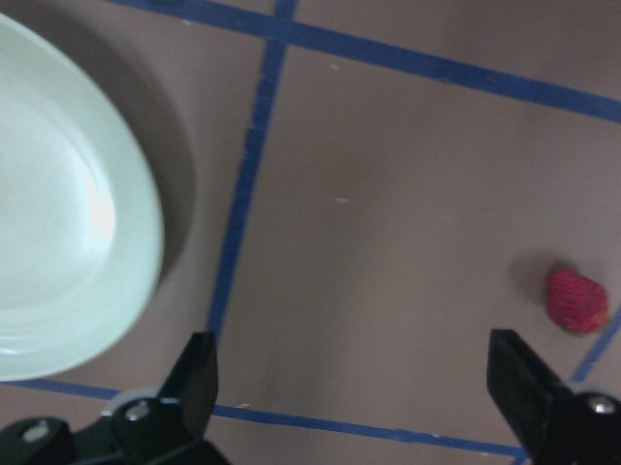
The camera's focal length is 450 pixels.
**Question:** How far do I shift left or right to line up with the strawberry? Roughly is fine. Say it as you would aloud.
**Answer:** Right: five inches.

**Question:** How long is a straight line from the fingertips to the plate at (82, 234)? Roughly is fine. Say it as you would aloud.
**Answer:** Six inches.

**Question:** how far ahead of the gripper tips is the strawberry along its axis
Roughly is fine. Say it as you would aloud.
**Answer:** Three inches.

